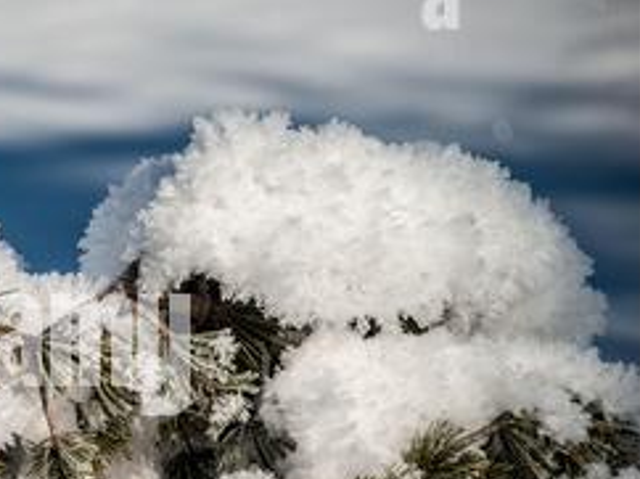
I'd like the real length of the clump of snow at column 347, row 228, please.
22 cm
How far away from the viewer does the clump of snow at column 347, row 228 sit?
84 cm
